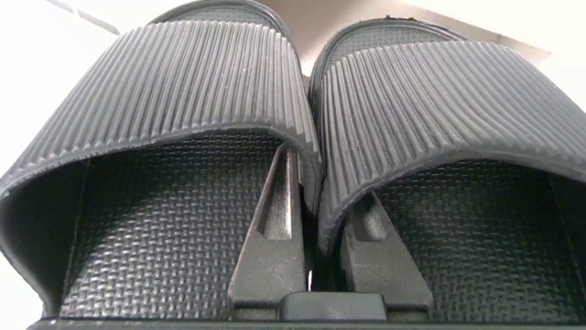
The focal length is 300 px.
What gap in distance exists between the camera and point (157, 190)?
0.133 m

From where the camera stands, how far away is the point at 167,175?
0.137 metres

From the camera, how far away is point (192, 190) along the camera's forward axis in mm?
133

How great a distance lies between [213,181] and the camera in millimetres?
133

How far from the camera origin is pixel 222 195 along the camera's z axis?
126mm

